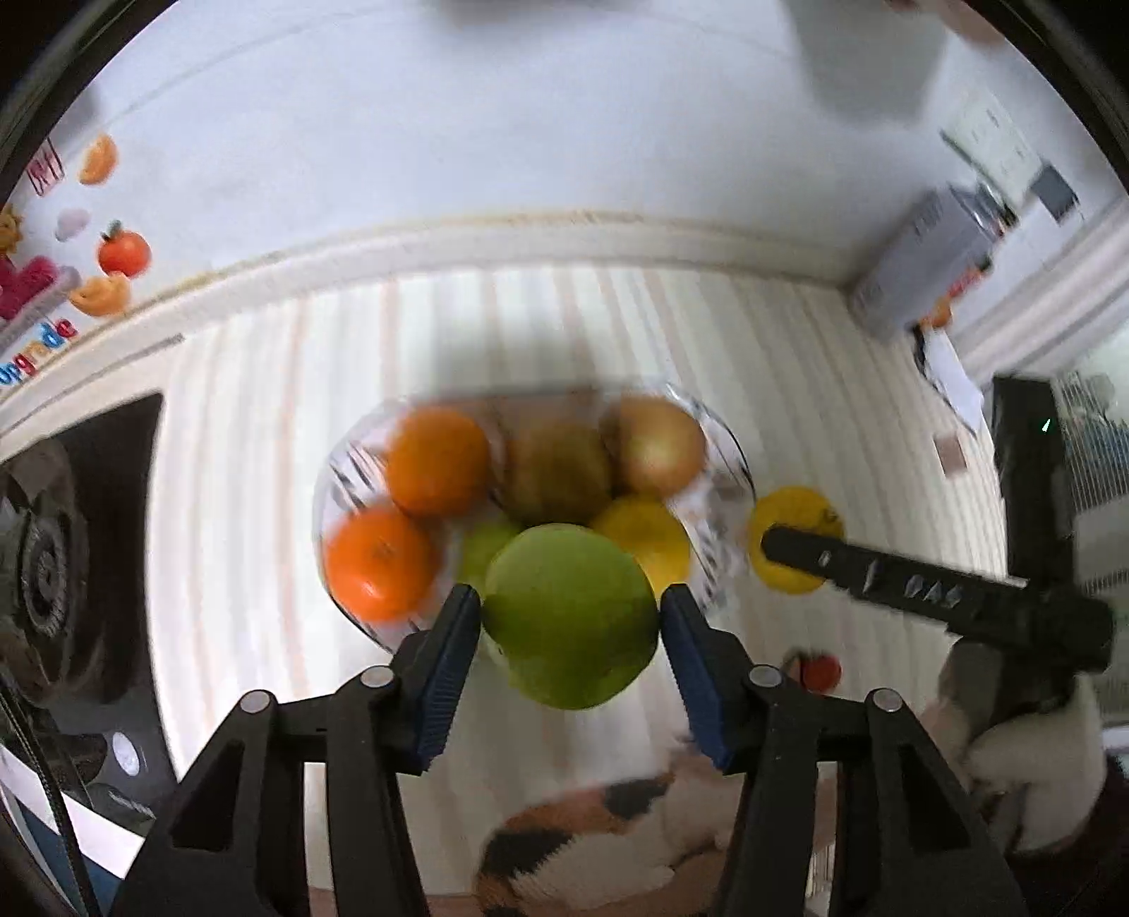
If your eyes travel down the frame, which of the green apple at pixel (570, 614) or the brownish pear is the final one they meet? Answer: the green apple
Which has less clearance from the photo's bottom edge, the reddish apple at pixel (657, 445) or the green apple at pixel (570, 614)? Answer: the green apple
